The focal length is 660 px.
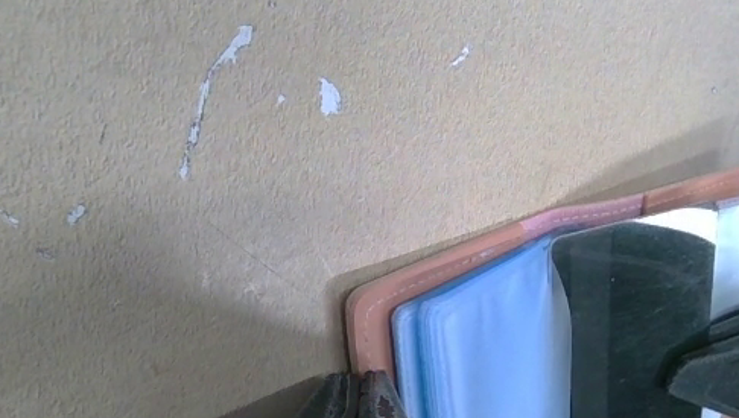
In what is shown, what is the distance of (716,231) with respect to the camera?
0.665 ft

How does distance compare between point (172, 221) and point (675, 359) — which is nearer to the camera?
point (172, 221)

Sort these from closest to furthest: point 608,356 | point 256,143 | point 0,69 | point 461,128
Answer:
point 0,69 → point 256,143 → point 461,128 → point 608,356

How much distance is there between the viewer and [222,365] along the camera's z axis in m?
0.131

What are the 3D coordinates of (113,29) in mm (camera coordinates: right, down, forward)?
(-42, -29, 111)

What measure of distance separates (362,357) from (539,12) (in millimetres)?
96

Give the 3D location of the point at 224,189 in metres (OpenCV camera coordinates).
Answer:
(-0.027, -0.003, 0.126)

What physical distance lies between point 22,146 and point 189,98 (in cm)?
2.9

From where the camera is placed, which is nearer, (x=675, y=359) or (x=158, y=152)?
(x=158, y=152)

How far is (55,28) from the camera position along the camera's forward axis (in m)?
0.106

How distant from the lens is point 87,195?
0.112 m

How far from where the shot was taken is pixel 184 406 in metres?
0.128

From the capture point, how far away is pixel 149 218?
0.119 metres

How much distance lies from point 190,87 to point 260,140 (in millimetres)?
16

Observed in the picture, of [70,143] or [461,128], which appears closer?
[70,143]

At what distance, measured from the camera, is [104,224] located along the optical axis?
115mm

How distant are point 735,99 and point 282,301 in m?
0.186

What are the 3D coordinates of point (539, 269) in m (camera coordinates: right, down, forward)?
(0.045, 0.016, 0.173)

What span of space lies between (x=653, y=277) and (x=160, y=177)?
145 mm

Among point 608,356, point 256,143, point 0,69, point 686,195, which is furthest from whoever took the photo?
point 686,195

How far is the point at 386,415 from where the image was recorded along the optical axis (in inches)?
4.27

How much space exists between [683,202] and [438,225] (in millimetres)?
108

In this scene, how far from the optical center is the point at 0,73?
10.3cm
